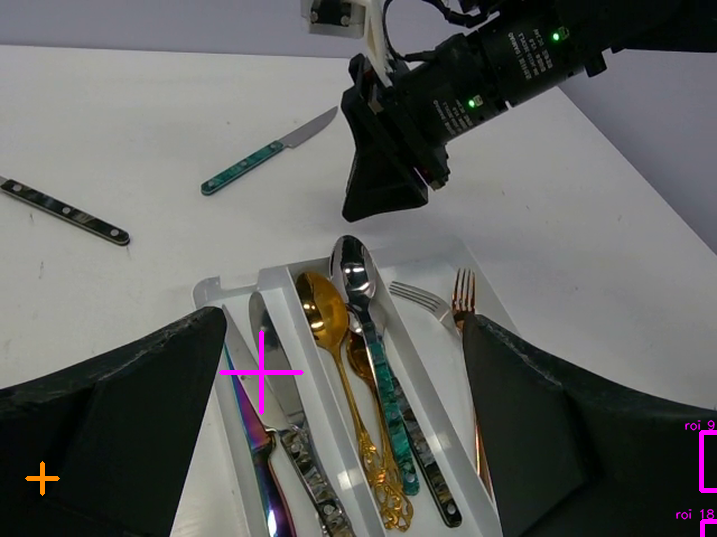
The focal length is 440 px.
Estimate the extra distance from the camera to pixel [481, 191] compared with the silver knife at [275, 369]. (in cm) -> ~21.0 cm
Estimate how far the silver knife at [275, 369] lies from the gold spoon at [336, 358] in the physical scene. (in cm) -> ~5.0 cm
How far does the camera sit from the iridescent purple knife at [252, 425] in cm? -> ~31.6 cm
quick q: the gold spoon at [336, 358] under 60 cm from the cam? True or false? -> true
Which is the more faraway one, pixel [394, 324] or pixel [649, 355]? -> pixel [649, 355]
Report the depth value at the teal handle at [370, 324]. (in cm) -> ~37.4 cm
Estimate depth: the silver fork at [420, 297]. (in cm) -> ~42.7 cm
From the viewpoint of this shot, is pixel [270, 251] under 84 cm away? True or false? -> true
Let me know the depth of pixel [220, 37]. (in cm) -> ~58.0 cm
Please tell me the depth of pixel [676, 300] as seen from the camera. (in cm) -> ~53.1 cm
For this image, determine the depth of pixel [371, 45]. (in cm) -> ~27.5 cm
